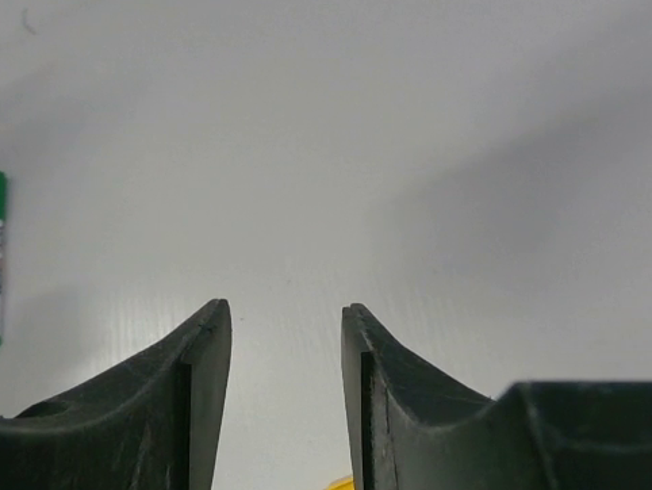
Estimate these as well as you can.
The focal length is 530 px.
- How far is the surface at (x=575, y=261) from me, looking through this camera?
- Looks like 29.5 centimeters.
- What depth would a depth sensor at the camera report for the surface at (x=420, y=150)?
- Somewhere near 33.8 centimeters.
- More than 13 centimeters between the camera and the surface at (x=417, y=297)?
- yes
- Could you tell me how far apart the surface at (x=418, y=121) and the surface at (x=420, y=150) really are?
- My estimate is 2.1 centimeters.
- the camera and the surface at (x=60, y=242) more than 20 centimeters apart?
- yes
- camera to the surface at (x=511, y=134) distance pls
- Looks like 32.7 centimeters.
- Is the surface at (x=418, y=121) further back in the scene than the surface at (x=507, y=362)?
- yes
